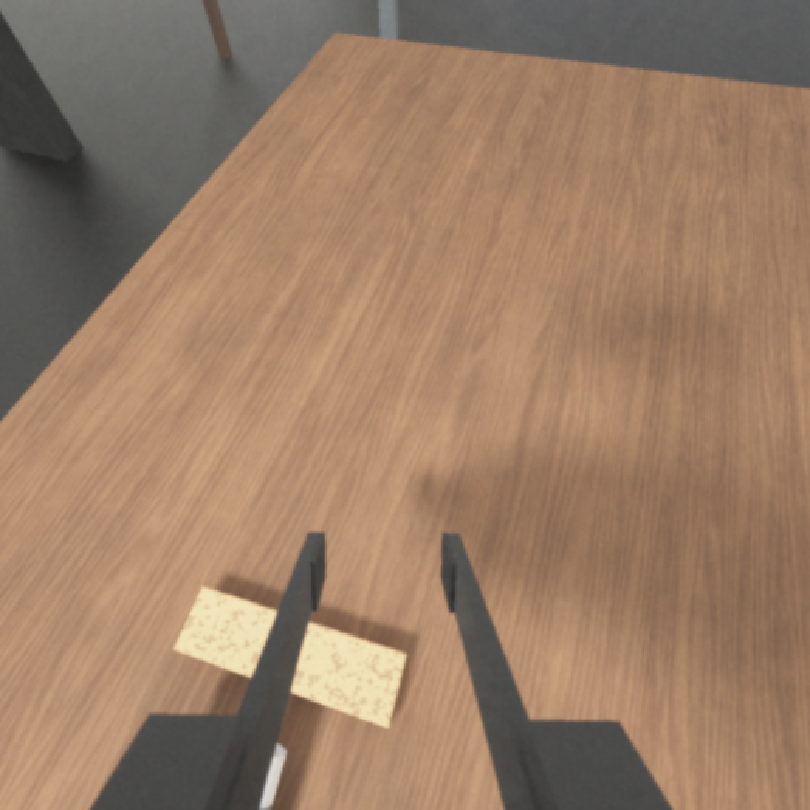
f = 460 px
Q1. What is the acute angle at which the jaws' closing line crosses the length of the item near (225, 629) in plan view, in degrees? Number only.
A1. 16

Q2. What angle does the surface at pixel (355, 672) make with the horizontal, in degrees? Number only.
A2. 0

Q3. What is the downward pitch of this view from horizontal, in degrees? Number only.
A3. 59

